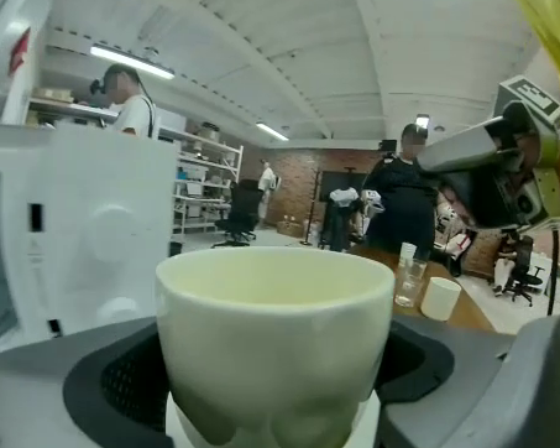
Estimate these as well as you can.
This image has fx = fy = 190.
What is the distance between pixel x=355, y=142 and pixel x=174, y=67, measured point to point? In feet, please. 14.3
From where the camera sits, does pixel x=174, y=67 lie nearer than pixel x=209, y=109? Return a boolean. true
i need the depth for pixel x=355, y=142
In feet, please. 14.7
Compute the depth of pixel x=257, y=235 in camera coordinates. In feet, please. 14.0
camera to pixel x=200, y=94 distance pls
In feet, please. 10.1
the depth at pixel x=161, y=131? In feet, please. 8.8
